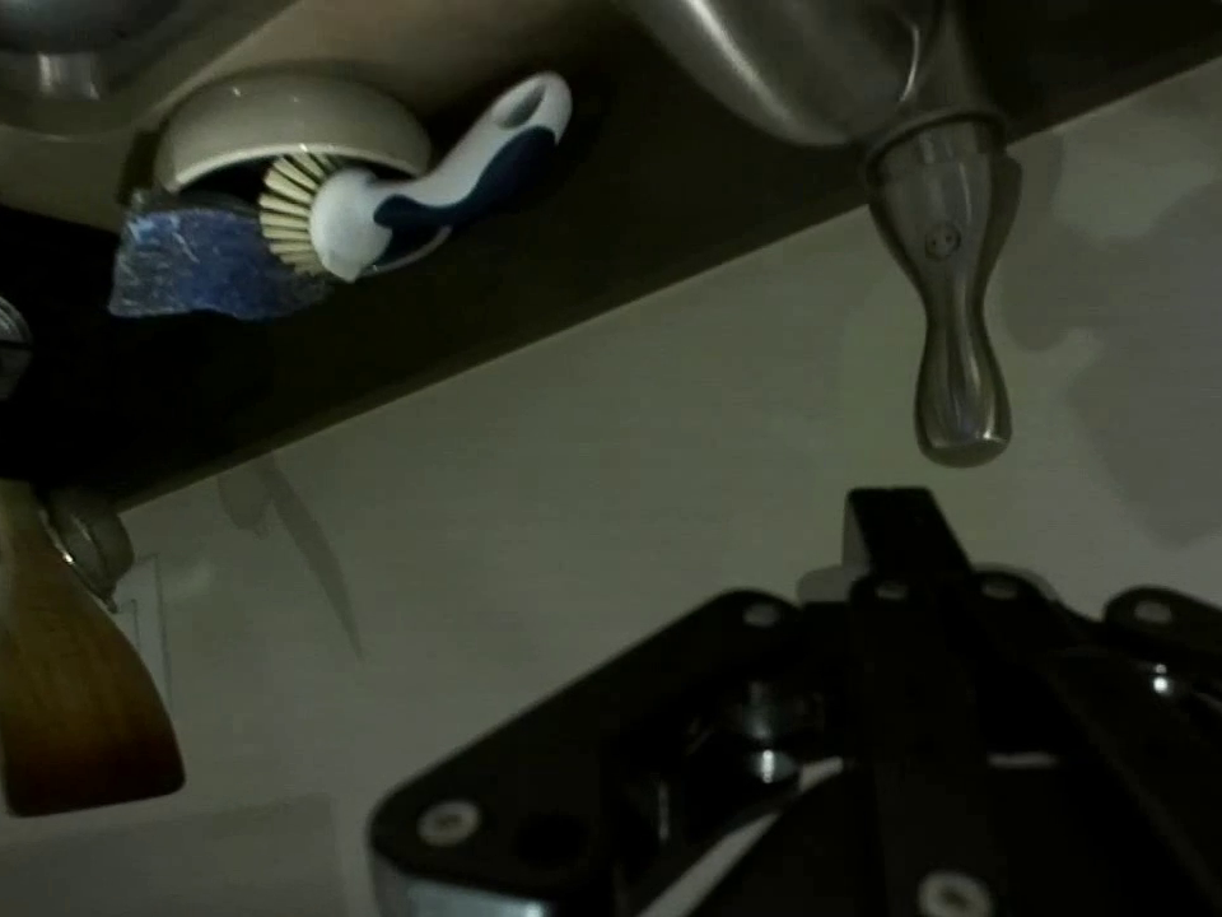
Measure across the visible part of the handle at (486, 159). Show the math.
Actual size ≈ 10.1 cm
Opposite edges: (394, 228), (570, 98)
Apparent size = √((570 − 394)² + (228 − 98)²) = 219 px
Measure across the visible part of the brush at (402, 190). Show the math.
Actual size ≈ 14.3 cm
Opposite edges: (263, 236), (559, 140)
Apparent size = √((559 − 263)² + (236 − 140)²) = 311 px
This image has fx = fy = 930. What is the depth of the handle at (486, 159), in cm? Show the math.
Distance from the camera = focal length × actual size ÷ apparent size = 930 × 10.1 ÷ 219 = 42.9 cm
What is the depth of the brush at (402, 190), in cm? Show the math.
Distance from the camera = focal length × actual size ÷ apparent size = 930 × 14.3 ÷ 311 = 42.8 cm
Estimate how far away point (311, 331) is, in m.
0.543
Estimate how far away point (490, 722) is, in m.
0.498
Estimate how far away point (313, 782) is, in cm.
55.3
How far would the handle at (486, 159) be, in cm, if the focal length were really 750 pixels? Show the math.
Distance from the camera = focal length × actual size ÷ apparent size = 750 × 10.1 ÷ 219 = 34.6 cm
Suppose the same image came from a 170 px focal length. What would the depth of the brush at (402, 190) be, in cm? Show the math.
Distance from the camera = focal length × actual size ÷ apparent size = 170 × 14.3 ÷ 311 = 7.8 cm
